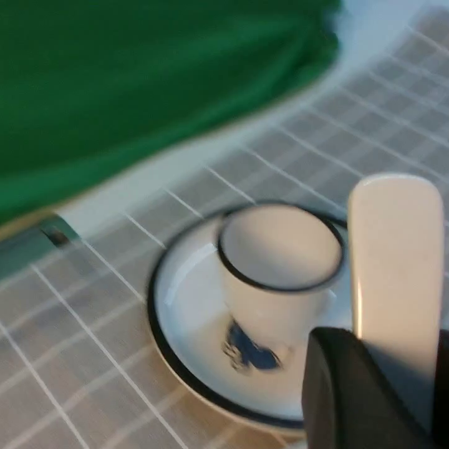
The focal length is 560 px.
Prompt: how wide is the cup, more than 130 mm? Reply YES or NO.
Response: NO

Prompt: Give me a length estimate for the cup. Reply in plain English.
Response: Estimated 99 mm.

Prompt: Give the depth of the cup relative to the camera. Reply in plain English.
Response: Maybe 351 mm.

